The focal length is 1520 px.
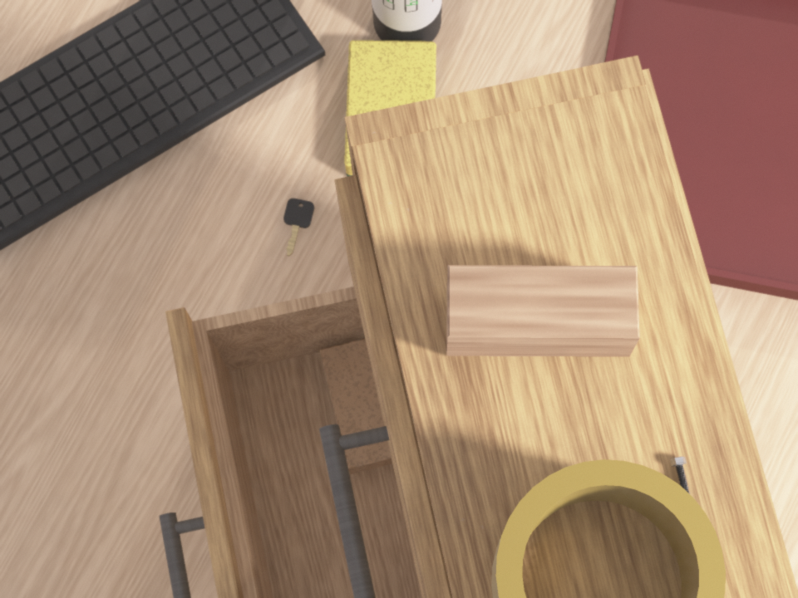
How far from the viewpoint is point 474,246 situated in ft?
2.45

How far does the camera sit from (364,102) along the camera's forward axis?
1284 mm

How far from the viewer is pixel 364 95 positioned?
50.60 inches

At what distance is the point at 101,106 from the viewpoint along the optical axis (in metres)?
1.30

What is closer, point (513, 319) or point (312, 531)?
point (513, 319)

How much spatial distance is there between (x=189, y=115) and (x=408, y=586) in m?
0.48

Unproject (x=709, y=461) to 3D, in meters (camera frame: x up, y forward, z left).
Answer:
(-0.076, 0.715, -0.146)

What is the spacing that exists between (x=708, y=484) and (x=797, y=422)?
553mm

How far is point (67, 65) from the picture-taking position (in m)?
1.31

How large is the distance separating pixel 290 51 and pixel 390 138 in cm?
57.7

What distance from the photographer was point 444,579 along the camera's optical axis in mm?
721

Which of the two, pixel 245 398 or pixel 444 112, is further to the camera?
pixel 245 398

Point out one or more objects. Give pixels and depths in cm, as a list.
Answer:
- key (298,218): 128.6 cm

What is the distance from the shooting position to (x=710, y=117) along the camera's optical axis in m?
1.30

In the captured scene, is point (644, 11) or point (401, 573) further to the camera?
point (644, 11)

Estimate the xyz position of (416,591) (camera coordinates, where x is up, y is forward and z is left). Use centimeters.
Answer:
(-19.7, 102.3, -1.2)

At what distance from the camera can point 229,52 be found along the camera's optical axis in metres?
1.31

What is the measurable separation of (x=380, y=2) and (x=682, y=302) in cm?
59.8
